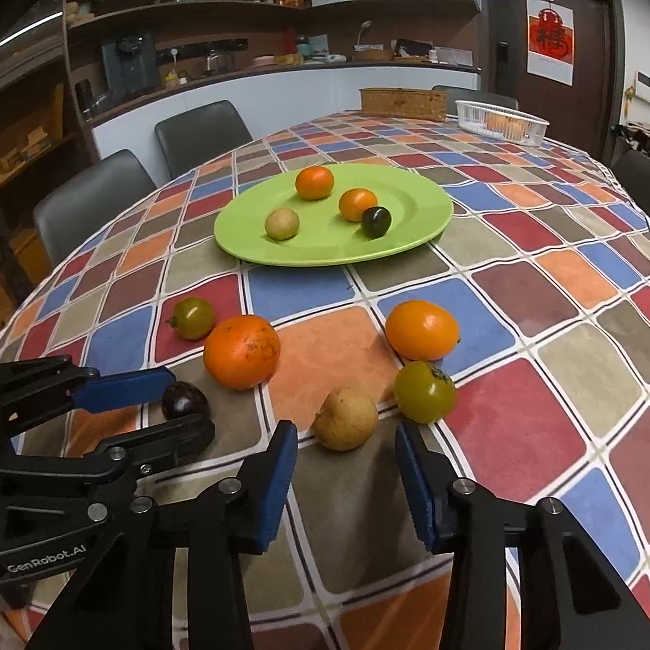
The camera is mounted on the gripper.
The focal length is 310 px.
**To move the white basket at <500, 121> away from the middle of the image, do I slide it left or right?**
Right

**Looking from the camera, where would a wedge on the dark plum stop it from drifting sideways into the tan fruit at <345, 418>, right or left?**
Right

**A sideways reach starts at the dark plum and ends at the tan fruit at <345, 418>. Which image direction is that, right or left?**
Right

